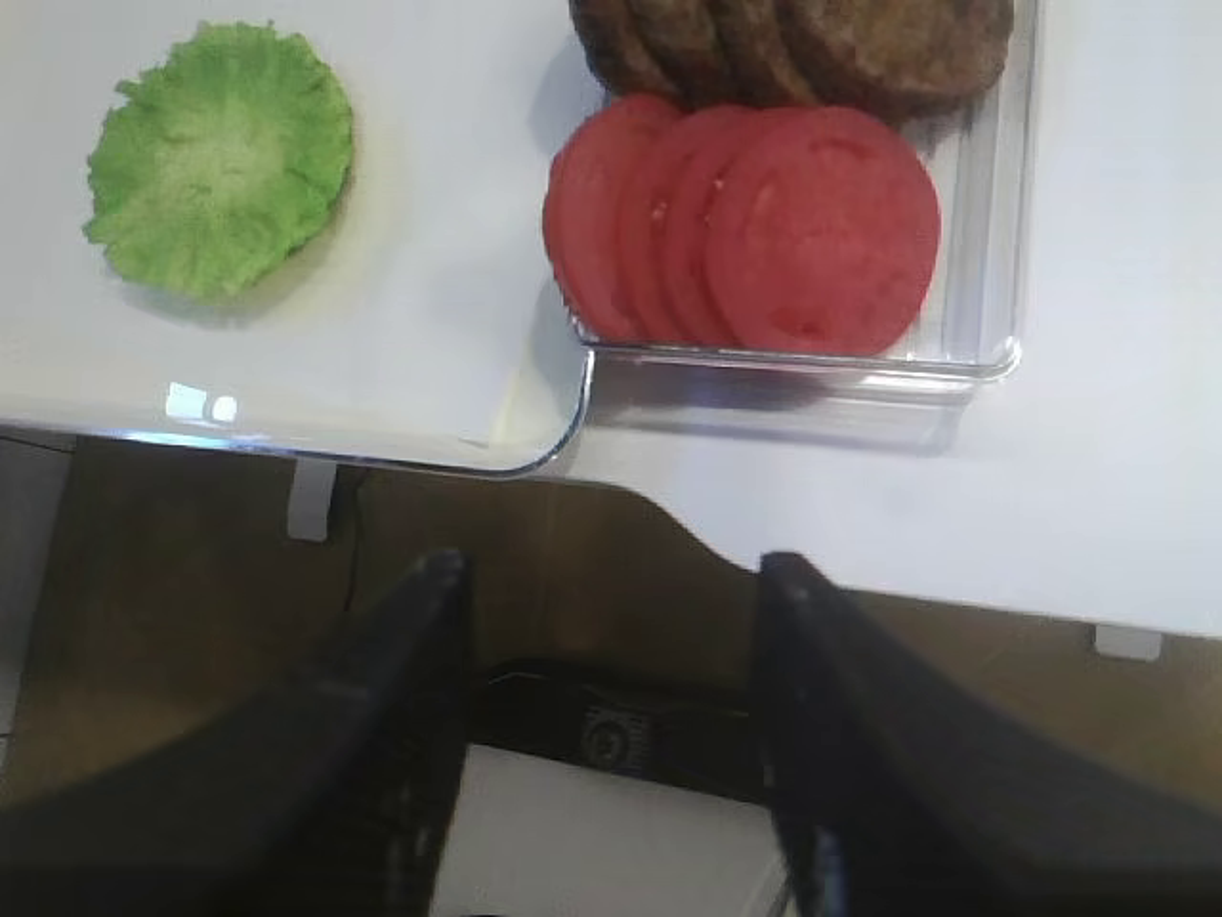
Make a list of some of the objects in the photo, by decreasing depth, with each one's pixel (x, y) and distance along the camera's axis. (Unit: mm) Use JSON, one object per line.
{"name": "green lettuce leaf", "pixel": [226, 157], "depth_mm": 378}
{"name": "white tray", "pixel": [428, 327], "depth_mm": 359}
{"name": "clear plastic tray", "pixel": [965, 337], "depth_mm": 306}
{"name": "brown burger patty", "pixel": [615, 50], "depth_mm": 291}
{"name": "brown burger patty", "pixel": [894, 60], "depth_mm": 291}
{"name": "brown burger patty", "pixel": [753, 44], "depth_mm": 291}
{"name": "brown burger patty", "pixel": [682, 35], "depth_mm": 291}
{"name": "red tomato slice", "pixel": [823, 235], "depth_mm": 290}
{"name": "red tomato slice", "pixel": [646, 199], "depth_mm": 288}
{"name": "red tomato slice", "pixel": [688, 297], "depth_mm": 288}
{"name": "red tomato slice", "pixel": [581, 211], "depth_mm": 280}

